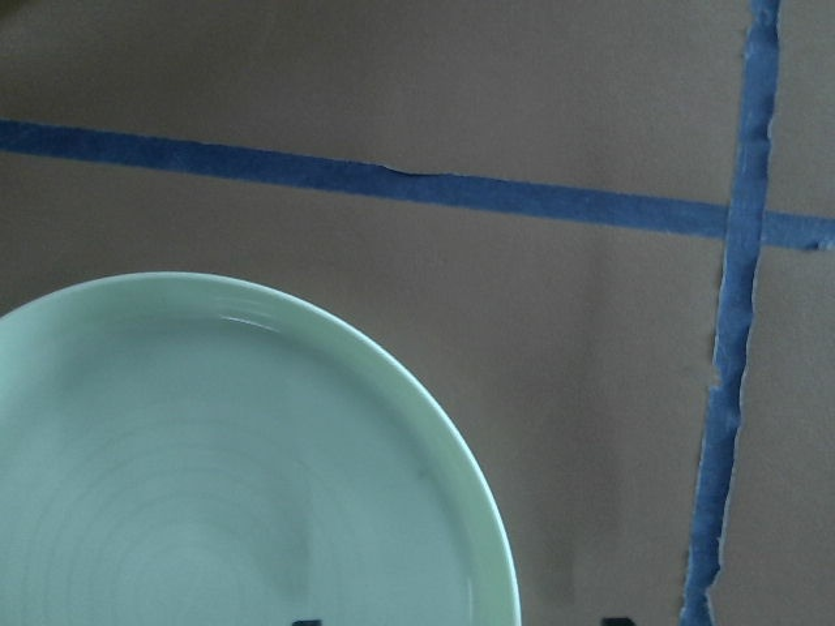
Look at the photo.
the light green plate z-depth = 17 cm
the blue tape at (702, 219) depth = 17 cm
